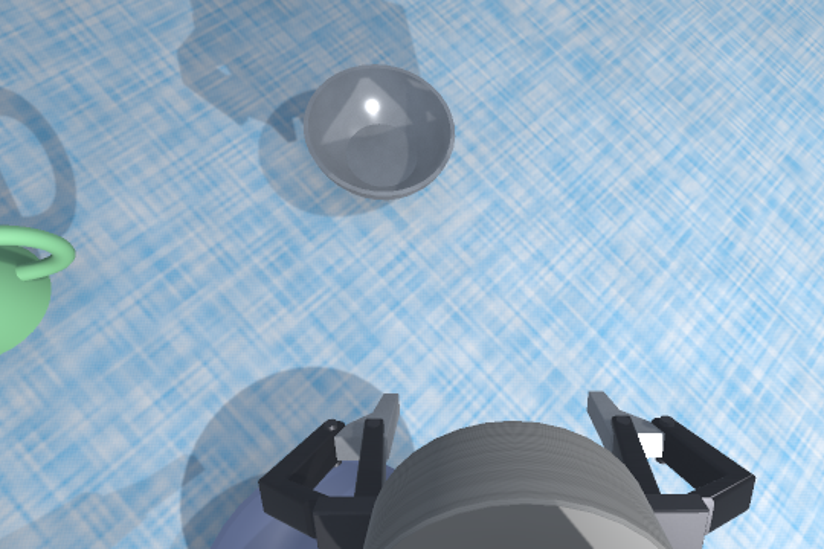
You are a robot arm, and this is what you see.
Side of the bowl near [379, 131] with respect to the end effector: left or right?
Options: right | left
left

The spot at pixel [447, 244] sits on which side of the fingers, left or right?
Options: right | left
left

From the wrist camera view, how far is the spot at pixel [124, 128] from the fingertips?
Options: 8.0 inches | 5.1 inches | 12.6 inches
12.6 inches

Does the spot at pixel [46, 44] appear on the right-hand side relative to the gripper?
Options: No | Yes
No

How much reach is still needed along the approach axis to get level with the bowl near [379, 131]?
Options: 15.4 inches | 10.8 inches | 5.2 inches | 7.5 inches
7.5 inches

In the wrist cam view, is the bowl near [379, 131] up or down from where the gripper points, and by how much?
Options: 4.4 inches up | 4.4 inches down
4.4 inches up

